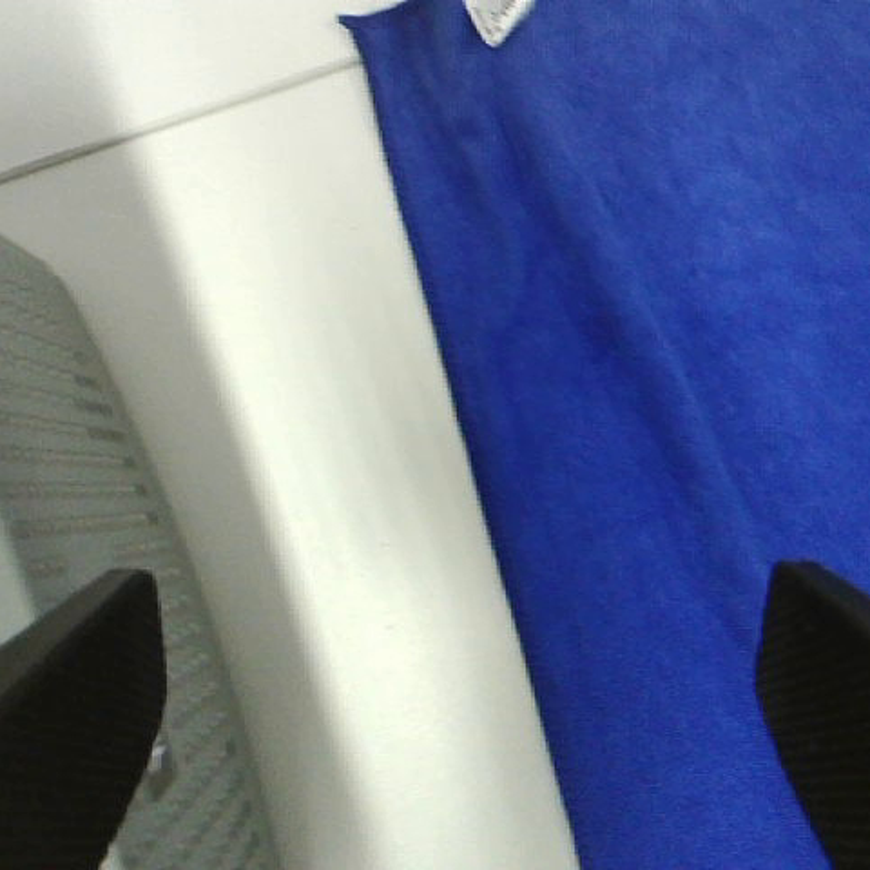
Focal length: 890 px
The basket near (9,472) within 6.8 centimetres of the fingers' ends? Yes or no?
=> no
